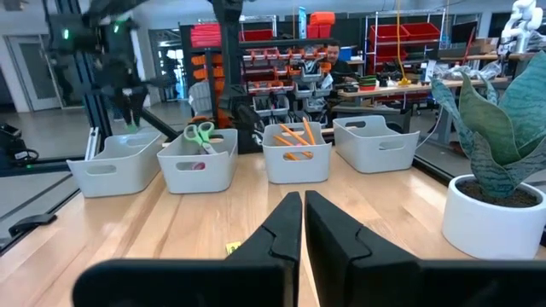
Which sits further from the lens, the point at (107, 180) or the point at (221, 106)?
a. the point at (221, 106)
b. the point at (107, 180)
a
Depth estimate for the point at (164, 48), please.
a. 159 inches
b. 90 inches
c. 51 inches
a
Is the point at (314, 72) further away from the camera than the point at (450, 199)?
a. Yes
b. No
a
Quick one: depth of the point at (148, 251)?
a. 68 inches
b. 7 inches
c. 15 inches
d. 32 inches
c
Does the point at (136, 200) sit beyond the 27 inches mark from the camera?
a. No
b. Yes
a
Report the point-to-point distance between the point at (221, 106) and the point at (136, 200).
a. 6 inches
b. 9 inches
c. 12 inches
d. 4 inches
c
